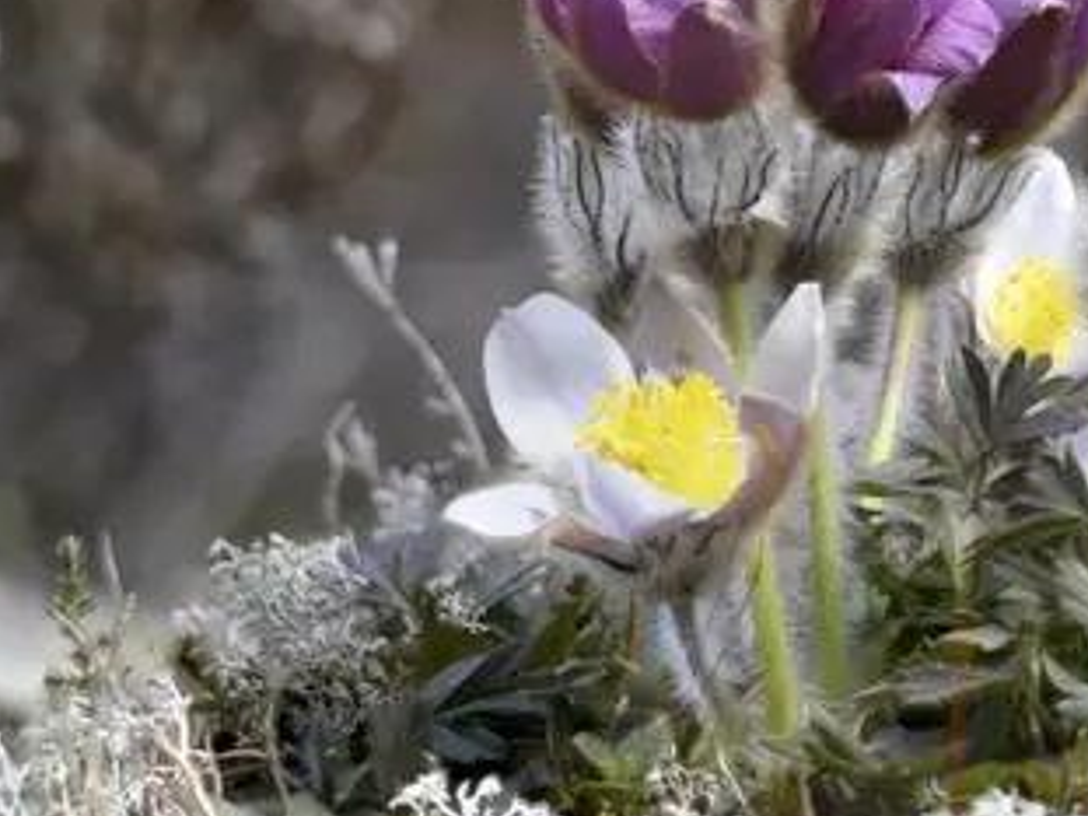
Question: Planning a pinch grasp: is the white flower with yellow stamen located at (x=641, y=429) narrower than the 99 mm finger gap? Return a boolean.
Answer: true

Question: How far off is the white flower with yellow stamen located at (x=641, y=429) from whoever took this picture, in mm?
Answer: 565 mm

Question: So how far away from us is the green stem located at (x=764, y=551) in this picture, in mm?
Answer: 558 mm

